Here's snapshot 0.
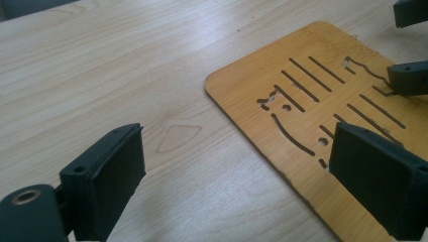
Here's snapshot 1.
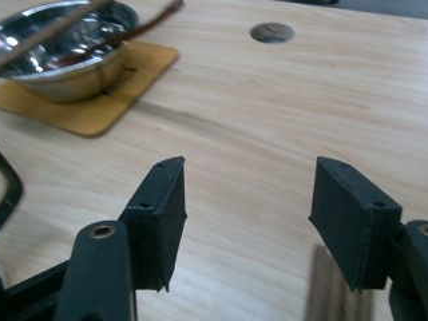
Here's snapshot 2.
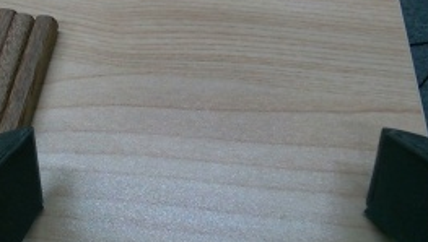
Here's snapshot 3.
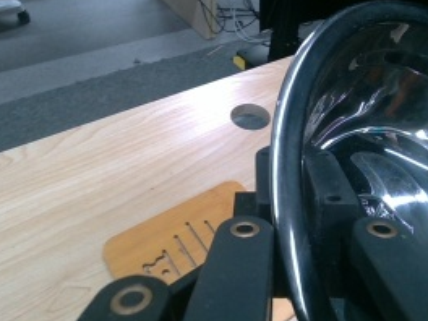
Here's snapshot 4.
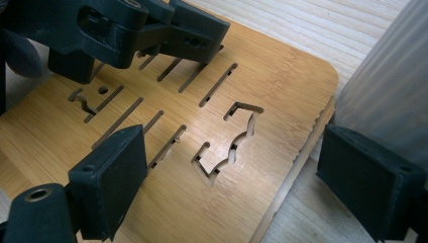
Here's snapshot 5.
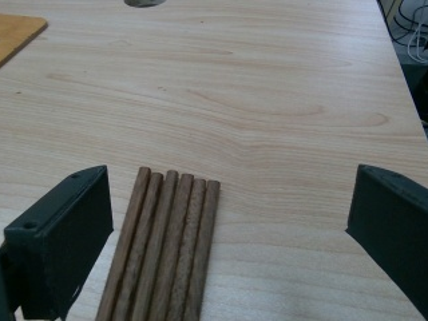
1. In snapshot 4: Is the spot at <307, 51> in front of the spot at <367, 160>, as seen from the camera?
No
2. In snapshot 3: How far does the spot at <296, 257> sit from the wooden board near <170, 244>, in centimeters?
Roughly 25.0 cm
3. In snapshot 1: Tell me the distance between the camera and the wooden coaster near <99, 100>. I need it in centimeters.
Roughly 25.8 cm
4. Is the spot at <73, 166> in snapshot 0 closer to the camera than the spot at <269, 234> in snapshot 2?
Yes
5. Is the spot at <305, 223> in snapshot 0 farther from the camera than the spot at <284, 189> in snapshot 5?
No
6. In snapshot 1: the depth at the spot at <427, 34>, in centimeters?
Roughly 30.2 cm
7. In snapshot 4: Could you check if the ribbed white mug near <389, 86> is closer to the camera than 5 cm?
No
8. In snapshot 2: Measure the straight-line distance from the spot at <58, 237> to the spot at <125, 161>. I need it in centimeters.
Roughly 2.7 cm
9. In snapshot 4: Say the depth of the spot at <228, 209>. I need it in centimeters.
Roughly 9.3 cm
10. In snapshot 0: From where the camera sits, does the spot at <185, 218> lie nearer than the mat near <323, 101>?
Yes
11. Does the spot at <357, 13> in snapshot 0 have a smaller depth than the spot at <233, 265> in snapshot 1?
No
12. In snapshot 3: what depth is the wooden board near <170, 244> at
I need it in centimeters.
Roughly 31.3 cm
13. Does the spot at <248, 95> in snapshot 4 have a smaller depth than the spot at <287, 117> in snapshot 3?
No
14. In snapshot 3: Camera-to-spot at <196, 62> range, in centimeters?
Roughly 157.3 cm
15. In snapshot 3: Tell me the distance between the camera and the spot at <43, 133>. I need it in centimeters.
Roughly 124.8 cm
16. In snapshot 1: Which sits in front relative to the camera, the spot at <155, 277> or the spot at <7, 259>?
The spot at <155, 277>
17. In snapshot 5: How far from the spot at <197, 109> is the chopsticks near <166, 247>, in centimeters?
Roughly 10.4 cm
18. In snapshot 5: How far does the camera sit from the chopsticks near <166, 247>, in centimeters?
Roughly 13.5 cm
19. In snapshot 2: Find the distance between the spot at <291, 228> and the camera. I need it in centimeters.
Roughly 9.8 cm
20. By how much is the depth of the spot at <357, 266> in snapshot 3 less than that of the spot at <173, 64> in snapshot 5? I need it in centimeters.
17.1 cm
